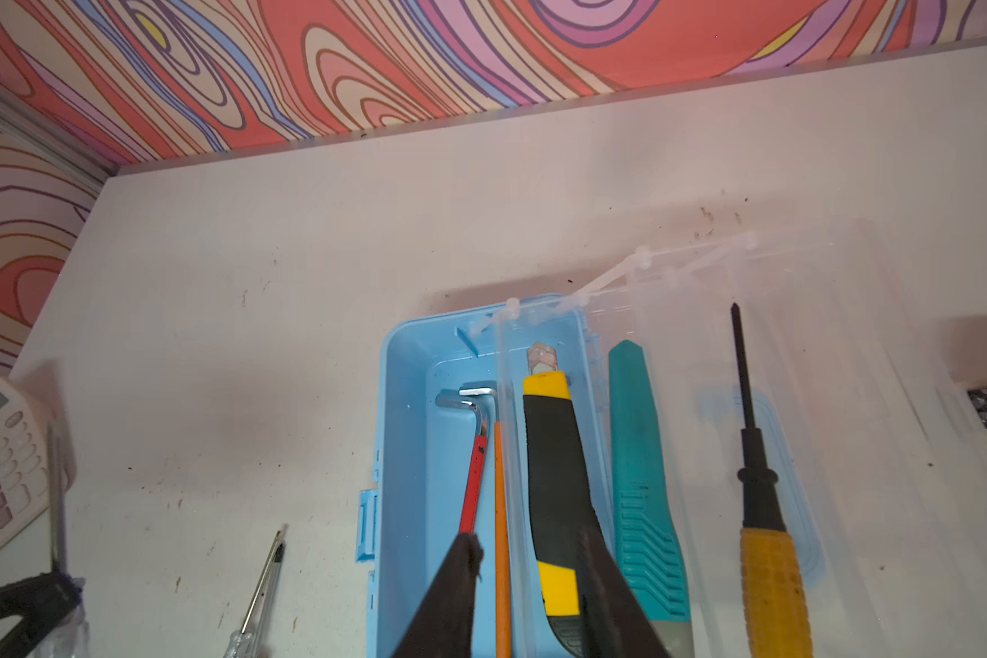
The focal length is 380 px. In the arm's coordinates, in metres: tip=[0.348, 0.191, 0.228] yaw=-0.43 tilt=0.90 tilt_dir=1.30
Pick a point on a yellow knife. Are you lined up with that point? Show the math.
Yellow knife: pixel (557, 496)
Going straight down, the gripper lands at: (560, 531)
Gap right in the picture ≈ -0.001 m
Gap up in the picture ≈ 0.016 m
Picture right, in the arm's axes = (cos(yaw), sin(yaw)) = (cos(-0.43), sin(-0.43)) = (0.909, -0.417)
Picture up, in the arm's axes = (-sin(yaw), cos(yaw)) = (0.417, 0.909)
Move = gap right × picture right + gap up × picture up = -0.001 × (0.909, -0.417) + 0.016 × (0.417, 0.909) = (0.006, 0.015) m
Target = tip + move = (0.348, 0.191) + (0.006, 0.015) = (0.354, 0.206) m
Distance to move = √(0.006² + 0.015²) = 0.016 m
Lined up (within 0.02 m)? 0.016 < 0.02, so yes
